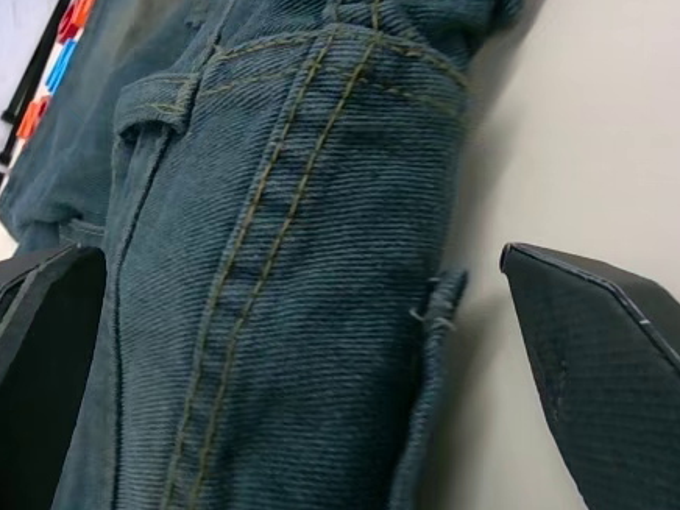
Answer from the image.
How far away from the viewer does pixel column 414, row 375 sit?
roughly 10.0 centimetres
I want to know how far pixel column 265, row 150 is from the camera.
roughly 11.2 centimetres
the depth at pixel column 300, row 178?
roughly 10.8 centimetres
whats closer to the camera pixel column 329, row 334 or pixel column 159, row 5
pixel column 329, row 334
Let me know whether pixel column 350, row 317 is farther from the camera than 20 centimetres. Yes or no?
no
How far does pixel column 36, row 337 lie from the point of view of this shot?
roughly 6.7 centimetres
